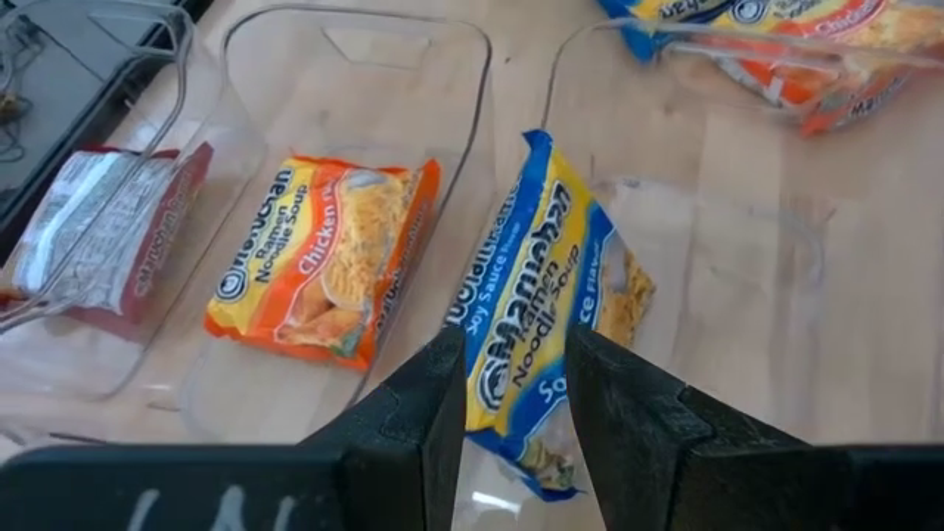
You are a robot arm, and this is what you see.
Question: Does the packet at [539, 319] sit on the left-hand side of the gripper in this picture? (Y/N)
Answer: N

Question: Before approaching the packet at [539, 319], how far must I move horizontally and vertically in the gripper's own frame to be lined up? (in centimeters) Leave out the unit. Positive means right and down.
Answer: [1.5, 2.8]

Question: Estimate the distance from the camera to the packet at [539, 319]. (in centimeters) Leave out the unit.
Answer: 19.0

